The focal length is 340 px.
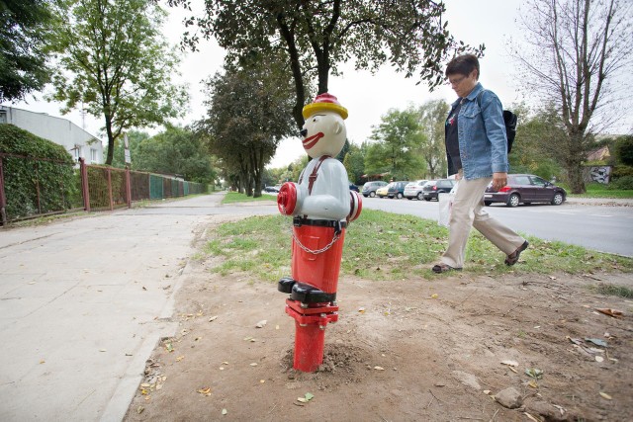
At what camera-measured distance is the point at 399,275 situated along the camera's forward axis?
3.92 meters

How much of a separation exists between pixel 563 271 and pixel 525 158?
1408 inches

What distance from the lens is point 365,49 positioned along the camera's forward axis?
9.20 metres

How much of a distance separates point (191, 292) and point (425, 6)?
204 inches

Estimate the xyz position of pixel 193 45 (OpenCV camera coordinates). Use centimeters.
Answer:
(-258, -346, 717)

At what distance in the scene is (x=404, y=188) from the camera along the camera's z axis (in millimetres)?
26375

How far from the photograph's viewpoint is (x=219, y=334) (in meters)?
2.67

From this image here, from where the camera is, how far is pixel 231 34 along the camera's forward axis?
18.4 feet

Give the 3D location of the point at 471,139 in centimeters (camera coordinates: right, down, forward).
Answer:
(165, -76, 365)

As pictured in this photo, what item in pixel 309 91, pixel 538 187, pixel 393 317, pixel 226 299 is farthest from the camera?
pixel 538 187

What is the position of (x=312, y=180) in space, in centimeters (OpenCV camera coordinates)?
(-3, -18, 205)

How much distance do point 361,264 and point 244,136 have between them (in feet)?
61.4

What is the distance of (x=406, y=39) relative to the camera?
6473mm

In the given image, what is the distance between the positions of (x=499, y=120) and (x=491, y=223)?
3.82 feet

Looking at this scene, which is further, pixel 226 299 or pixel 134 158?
pixel 134 158

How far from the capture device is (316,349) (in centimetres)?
202

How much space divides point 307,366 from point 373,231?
4637 mm

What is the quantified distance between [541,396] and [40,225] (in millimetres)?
10986

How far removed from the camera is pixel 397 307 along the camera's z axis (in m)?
2.96

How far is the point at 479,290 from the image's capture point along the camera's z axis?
10.9 feet

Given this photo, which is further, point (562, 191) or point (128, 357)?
point (562, 191)

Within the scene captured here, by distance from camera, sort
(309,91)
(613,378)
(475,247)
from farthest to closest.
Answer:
(309,91)
(475,247)
(613,378)

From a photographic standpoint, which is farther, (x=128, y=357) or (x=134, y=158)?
(x=134, y=158)
